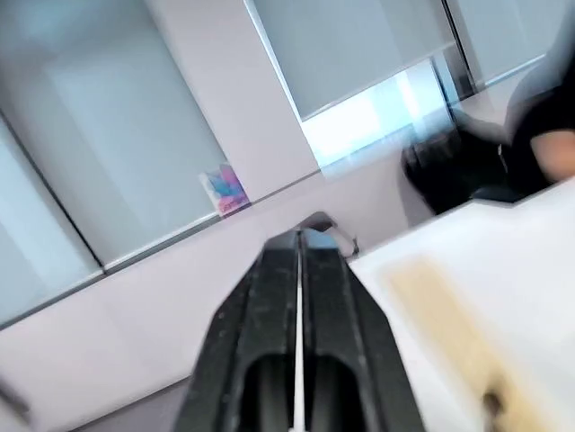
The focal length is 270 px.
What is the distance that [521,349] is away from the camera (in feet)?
1.028

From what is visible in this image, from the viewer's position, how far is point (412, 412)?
0.156 feet

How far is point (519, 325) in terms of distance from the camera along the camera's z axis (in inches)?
13.79

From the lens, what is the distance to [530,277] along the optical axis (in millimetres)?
426

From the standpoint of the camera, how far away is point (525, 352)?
1.014ft

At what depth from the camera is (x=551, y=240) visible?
1.587ft

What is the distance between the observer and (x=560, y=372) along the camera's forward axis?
0.272m

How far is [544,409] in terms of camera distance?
0.807ft

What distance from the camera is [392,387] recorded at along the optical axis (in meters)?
0.051
